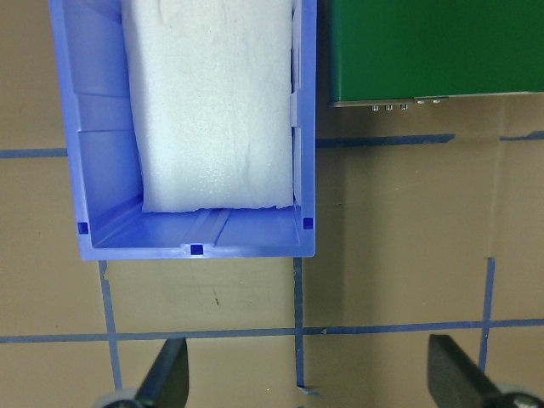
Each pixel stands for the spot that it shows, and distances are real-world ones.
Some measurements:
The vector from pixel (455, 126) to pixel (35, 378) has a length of 24.5 inches.
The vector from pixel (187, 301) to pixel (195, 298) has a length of 0.5 inches.
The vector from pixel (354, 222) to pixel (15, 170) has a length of 16.0 inches.
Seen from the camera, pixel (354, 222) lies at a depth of 18.8 inches.
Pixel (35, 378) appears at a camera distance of 20.7 inches.
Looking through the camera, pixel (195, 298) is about 19.7 inches away.
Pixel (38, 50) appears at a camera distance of 17.1 inches.
